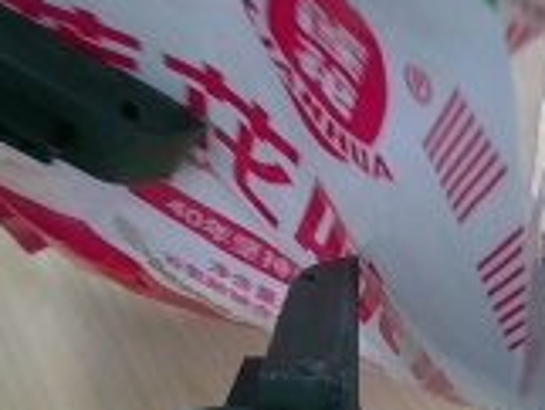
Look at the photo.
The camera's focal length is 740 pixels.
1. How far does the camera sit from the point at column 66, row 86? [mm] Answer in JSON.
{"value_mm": 116}
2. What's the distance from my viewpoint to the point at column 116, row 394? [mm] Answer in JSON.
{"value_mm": 263}
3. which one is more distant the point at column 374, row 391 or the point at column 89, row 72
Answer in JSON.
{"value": "point at column 374, row 391"}
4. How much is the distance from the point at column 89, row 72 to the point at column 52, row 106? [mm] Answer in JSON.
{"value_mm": 8}
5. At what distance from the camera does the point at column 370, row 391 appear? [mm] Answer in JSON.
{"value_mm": 229}
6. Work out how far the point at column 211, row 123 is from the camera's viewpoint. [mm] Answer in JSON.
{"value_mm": 124}
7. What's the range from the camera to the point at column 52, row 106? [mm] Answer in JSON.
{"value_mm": 118}
